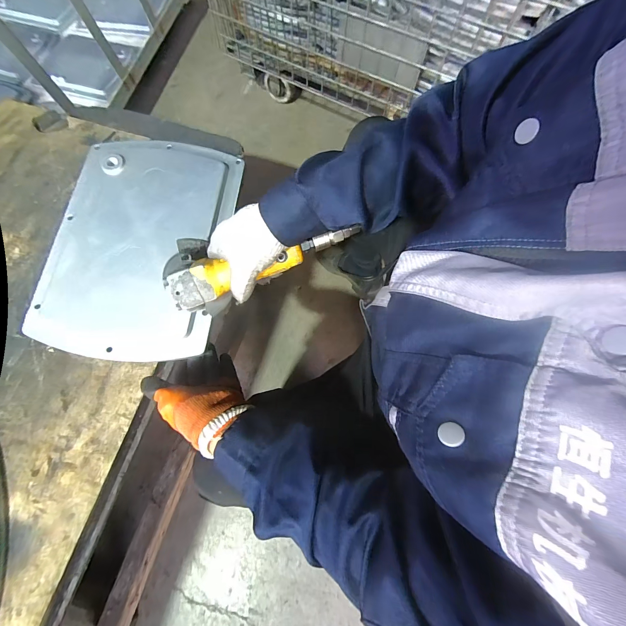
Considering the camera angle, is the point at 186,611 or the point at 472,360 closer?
the point at 472,360

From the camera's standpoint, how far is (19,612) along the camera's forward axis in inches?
13.53

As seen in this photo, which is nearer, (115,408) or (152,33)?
(115,408)

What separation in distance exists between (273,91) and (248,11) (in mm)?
241

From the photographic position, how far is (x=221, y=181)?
0.483 meters

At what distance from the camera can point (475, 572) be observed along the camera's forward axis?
0.153 metres

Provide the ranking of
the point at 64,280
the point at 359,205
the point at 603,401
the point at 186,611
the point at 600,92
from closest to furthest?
the point at 603,401, the point at 600,92, the point at 359,205, the point at 64,280, the point at 186,611

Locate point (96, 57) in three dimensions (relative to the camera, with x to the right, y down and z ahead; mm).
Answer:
(-756, -892, 1029)

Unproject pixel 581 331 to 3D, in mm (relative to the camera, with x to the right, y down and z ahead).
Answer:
(135, 9, 148)

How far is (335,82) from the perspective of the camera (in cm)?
92.1

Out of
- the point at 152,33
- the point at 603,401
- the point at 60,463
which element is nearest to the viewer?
the point at 603,401

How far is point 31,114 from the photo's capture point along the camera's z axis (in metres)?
0.543

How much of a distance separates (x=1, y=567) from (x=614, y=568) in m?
0.587

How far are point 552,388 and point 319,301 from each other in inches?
31.47

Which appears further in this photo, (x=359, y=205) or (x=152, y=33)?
(x=152, y=33)

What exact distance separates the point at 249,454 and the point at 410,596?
170mm

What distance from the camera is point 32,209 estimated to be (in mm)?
491

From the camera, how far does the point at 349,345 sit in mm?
896

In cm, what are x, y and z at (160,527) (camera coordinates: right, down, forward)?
(-31.5, 44.3, 60.7)

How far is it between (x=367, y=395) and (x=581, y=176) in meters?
0.303

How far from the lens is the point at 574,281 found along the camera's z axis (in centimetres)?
13.6

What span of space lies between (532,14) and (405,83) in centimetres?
26.8

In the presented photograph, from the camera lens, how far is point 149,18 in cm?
111.0
